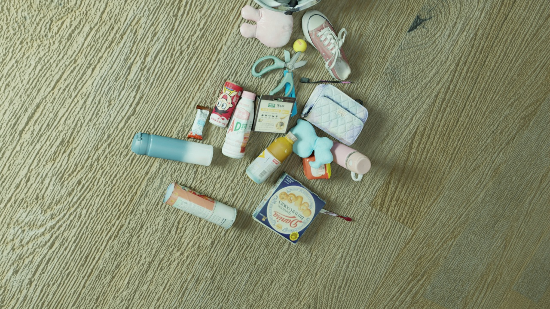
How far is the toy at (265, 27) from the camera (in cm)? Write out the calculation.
Edges: (241, 14), (292, 28)
Real size across the line of sight ≈ 15.2 cm
Size in the image = √((292 - 241)² + (28 - 14)²) = 53 px
Focal length ≈ 390 px
Distance = focal length × real size / size in the image = 390 × 15.2 / 53 = 111.8 cm
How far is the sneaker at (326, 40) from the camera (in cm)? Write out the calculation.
Edges: (307, 11), (350, 73)
Real size across the line of sight ≈ 22.8 cm
Size in the image = √((350 - 307)² + (73 - 11)²) = 75 px
Distance = focal length × real size / size in the image = 390 × 22.8 / 75 = 118.6 cm
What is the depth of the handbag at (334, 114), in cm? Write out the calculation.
Edges: (309, 96), (362, 129)
Real size across the line of sight ≈ 19.7 cm
Size in the image = √((362 - 309)² + (129 - 96)²) = 62 px
Distance = focal length × real size / size in the image = 390 × 19.7 / 62 = 123.9 cm
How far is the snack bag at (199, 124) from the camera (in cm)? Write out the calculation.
Edges: (203, 106), (194, 138)
Real size across the line of sight ≈ 9.7 cm
Size in the image = √((203 - 194)² + (138 - 106)²) = 33 px
Distance = focal length × real size / size in the image = 390 × 9.7 / 33 = 114.6 cm
